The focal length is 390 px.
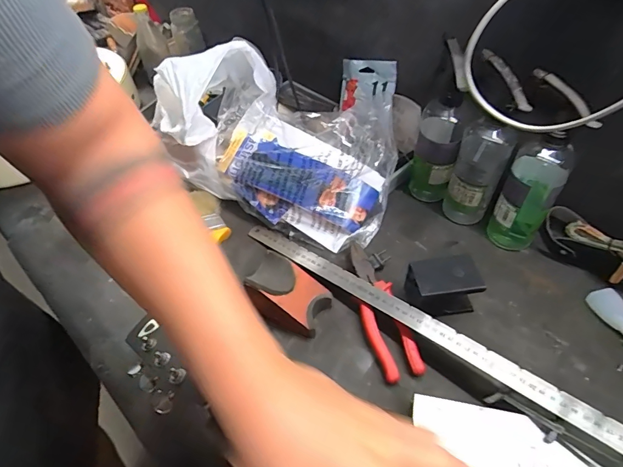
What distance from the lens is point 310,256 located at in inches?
22.68

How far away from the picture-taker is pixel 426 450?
26.2 cm

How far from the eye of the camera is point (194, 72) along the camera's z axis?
537 millimetres

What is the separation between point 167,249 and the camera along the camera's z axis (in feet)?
0.974

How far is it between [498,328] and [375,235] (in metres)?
0.208

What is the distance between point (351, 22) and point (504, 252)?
43.5 centimetres

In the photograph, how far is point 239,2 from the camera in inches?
32.30

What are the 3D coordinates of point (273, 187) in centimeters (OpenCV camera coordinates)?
(-5.8, -7.1, 60.5)

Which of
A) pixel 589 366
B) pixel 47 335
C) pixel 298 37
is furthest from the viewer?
pixel 298 37

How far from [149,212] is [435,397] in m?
0.345

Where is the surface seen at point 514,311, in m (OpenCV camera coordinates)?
(0.264, 0.101, 0.514)

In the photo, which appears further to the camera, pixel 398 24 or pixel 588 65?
pixel 398 24

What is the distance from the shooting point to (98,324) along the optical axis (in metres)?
0.540

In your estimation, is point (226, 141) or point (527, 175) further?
point (226, 141)

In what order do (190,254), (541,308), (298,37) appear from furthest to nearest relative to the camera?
(298,37), (541,308), (190,254)

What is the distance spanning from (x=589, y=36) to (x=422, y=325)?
373 mm

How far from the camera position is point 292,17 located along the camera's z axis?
2.264 ft

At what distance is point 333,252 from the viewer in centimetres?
60.0

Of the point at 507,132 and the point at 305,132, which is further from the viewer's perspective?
the point at 305,132

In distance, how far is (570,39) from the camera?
0.454 metres

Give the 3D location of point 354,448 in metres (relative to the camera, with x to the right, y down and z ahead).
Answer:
(0.028, 0.141, 0.258)

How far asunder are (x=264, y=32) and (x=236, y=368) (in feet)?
2.432

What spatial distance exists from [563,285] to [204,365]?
19.33 inches
